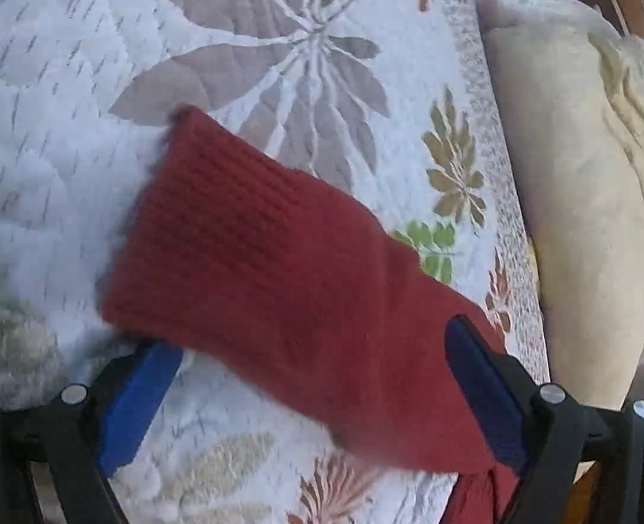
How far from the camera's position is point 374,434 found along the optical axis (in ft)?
0.58

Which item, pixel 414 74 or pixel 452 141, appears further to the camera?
pixel 452 141

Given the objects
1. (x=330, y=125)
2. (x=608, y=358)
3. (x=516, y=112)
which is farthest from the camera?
(x=608, y=358)

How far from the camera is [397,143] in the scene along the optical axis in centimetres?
19.6

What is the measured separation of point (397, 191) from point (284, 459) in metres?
0.15

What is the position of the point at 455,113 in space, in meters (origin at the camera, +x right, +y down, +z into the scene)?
(0.117, -0.126, 0.282)

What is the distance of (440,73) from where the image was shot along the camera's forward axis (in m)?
0.25

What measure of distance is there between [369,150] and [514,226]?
425 millimetres

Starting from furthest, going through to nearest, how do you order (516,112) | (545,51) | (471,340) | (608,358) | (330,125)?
1. (608,358)
2. (516,112)
3. (545,51)
4. (330,125)
5. (471,340)

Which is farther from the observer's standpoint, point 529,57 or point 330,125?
point 529,57

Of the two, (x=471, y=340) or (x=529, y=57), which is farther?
(x=529, y=57)

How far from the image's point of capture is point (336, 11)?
5.40 inches

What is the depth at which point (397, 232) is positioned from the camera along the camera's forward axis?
204 millimetres

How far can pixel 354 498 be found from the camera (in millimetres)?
171

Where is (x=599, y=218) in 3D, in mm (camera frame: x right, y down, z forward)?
(504, -65, 514)

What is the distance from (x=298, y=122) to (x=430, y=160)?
0.14m

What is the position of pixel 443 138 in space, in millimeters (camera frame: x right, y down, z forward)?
(94, -93, 257)

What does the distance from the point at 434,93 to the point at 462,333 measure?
204 mm

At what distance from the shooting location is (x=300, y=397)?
13.6 centimetres

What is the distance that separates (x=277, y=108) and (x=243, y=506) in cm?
14.7

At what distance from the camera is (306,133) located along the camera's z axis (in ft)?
0.43

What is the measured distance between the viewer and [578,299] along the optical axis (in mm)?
601

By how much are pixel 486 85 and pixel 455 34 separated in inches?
5.35
